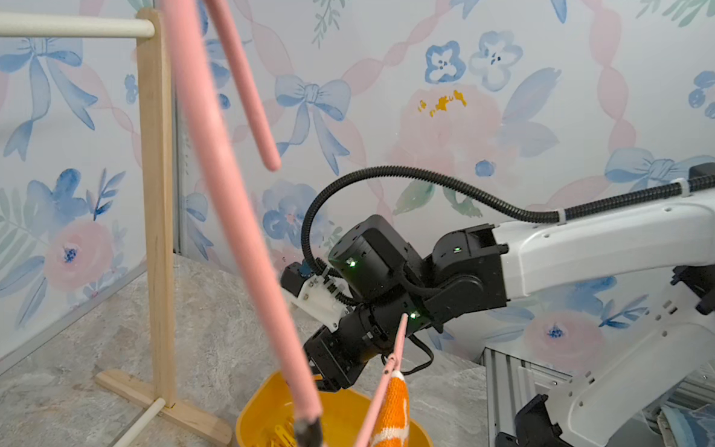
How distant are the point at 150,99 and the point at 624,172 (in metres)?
0.68

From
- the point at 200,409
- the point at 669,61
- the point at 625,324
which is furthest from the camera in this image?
the point at 625,324

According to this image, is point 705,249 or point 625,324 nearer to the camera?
point 705,249

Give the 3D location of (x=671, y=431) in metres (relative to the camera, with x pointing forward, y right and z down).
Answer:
(0.711, 0.540, 0.340)

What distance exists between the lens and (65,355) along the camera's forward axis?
568 mm

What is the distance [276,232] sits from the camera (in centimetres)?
85.8

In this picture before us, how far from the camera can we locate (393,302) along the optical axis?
1.426 feet

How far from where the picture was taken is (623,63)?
63.4cm

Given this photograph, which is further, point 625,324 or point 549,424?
point 625,324

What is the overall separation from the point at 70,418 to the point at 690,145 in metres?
0.94

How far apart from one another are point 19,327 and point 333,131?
1.951 feet

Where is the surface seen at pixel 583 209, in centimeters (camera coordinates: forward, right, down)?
(39.9, 20.7, -0.9)

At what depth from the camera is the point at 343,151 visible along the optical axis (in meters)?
0.77

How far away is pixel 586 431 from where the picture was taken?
1.510ft

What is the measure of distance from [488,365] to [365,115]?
0.50 metres

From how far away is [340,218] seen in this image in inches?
31.99

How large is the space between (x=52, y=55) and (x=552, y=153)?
752mm

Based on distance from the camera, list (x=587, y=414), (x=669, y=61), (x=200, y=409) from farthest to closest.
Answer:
1. (x=669, y=61)
2. (x=200, y=409)
3. (x=587, y=414)

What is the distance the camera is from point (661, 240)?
0.36 metres

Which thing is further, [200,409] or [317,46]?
[317,46]

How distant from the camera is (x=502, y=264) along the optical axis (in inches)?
15.05

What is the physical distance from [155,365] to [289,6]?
22.30 inches

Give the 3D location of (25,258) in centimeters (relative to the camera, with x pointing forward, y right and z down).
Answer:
(56.5, -49.9, 4.9)
